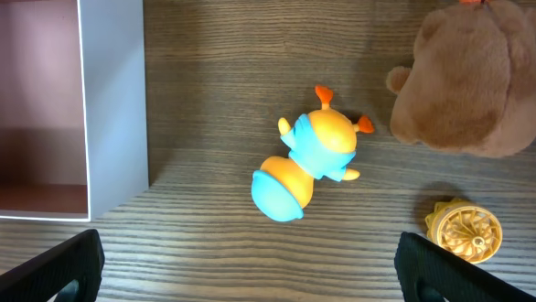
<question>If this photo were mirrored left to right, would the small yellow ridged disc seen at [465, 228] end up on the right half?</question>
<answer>No</answer>
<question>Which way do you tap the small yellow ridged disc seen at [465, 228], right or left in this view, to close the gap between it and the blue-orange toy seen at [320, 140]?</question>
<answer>Left</answer>
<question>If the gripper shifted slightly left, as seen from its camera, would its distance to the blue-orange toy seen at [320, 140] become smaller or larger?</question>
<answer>Larger</answer>
